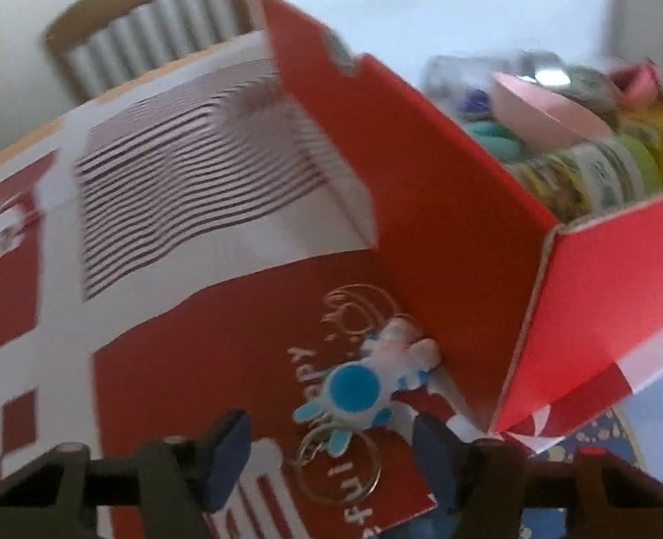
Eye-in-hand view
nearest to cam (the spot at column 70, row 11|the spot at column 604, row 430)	spot at column 604, row 430
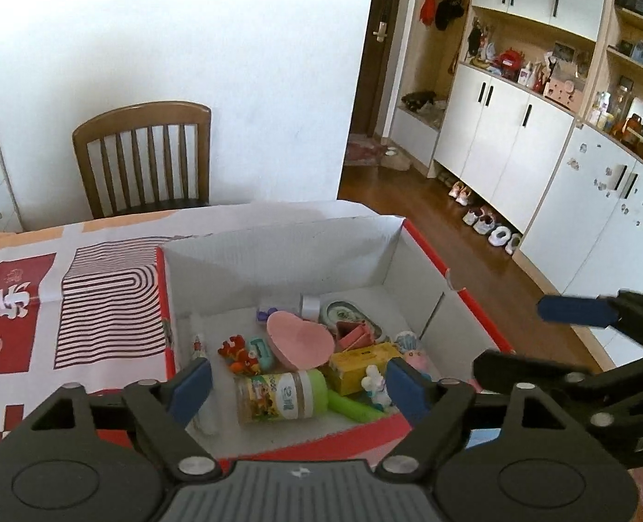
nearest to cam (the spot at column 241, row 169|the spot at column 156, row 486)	spot at column 156, row 486
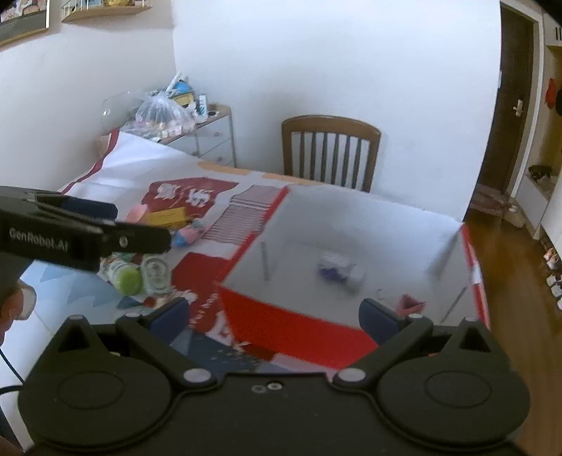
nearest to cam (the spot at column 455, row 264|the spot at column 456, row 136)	spot at column 455, row 264
